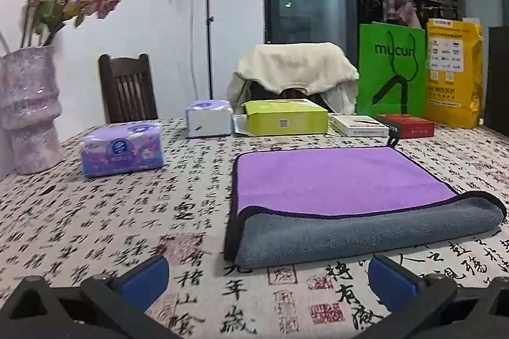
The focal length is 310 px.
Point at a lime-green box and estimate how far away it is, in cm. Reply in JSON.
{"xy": [270, 117], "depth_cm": 64.2}
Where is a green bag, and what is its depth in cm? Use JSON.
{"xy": [391, 66], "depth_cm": 73.3}
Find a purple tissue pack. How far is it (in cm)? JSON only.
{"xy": [129, 146], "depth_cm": 44.5}
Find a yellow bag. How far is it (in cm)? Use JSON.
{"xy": [454, 42], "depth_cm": 68.9}
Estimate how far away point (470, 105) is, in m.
0.73
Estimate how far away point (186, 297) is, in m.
0.22
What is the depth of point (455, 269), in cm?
22.6
